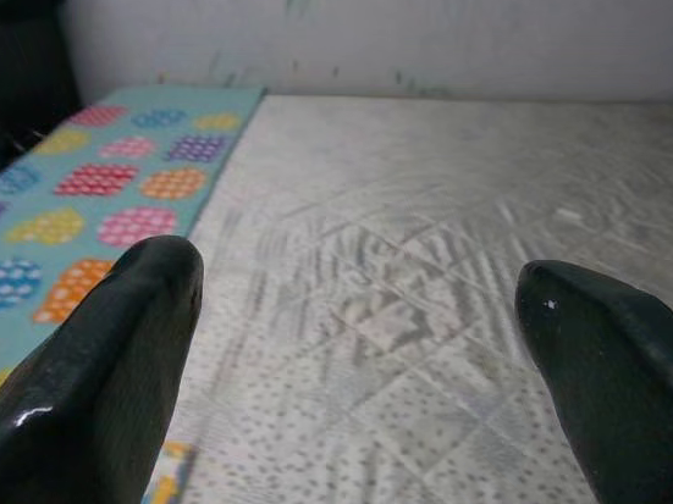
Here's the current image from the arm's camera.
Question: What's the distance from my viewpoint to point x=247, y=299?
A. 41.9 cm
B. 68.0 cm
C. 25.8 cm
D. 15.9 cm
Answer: B

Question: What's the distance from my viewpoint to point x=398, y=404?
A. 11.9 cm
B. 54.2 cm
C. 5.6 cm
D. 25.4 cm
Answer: B

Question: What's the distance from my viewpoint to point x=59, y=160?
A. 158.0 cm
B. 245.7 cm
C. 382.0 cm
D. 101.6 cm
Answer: D

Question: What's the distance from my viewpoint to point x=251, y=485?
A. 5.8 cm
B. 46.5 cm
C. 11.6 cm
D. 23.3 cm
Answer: B

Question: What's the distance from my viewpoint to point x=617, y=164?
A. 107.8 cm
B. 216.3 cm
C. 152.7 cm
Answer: A

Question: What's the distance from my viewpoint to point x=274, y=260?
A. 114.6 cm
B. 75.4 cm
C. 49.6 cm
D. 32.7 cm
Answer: B

